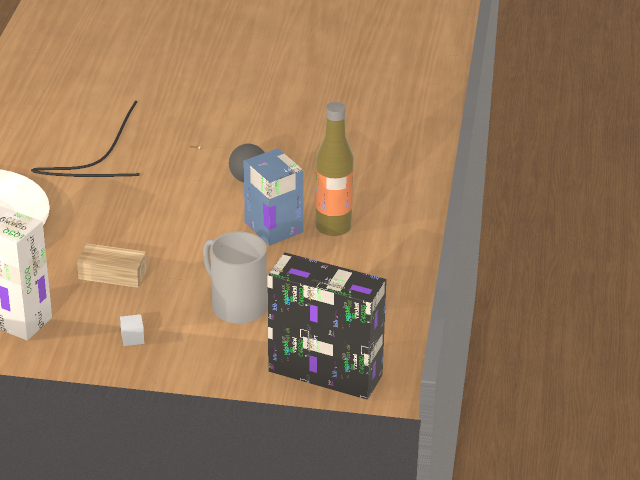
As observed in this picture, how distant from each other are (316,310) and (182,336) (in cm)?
27.1

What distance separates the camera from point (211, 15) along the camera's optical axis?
3554 mm

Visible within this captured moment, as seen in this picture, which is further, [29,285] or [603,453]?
[603,453]

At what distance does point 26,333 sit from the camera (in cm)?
275.4

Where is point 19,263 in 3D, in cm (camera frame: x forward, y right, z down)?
(267.6, -44.1, 3.4)

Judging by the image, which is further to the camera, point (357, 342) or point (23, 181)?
point (23, 181)

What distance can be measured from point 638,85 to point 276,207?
2.33 m

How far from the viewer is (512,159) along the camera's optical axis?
15.507ft

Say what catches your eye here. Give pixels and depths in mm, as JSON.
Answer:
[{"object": "cube", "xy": [132, 330], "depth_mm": 2741}, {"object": "block", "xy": [112, 265], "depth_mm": 2856}]

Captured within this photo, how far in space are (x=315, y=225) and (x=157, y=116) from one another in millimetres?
431

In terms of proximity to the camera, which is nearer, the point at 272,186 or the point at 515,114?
the point at 272,186

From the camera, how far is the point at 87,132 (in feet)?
10.57

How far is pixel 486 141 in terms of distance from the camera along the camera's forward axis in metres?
3.91

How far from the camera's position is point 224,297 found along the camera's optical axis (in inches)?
109.40

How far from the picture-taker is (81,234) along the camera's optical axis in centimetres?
298.0

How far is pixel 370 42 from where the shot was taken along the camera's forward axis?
347.9 centimetres

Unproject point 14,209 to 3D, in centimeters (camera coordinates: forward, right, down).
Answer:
(302.7, -50.7, -5.1)

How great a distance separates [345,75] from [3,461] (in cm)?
133.1
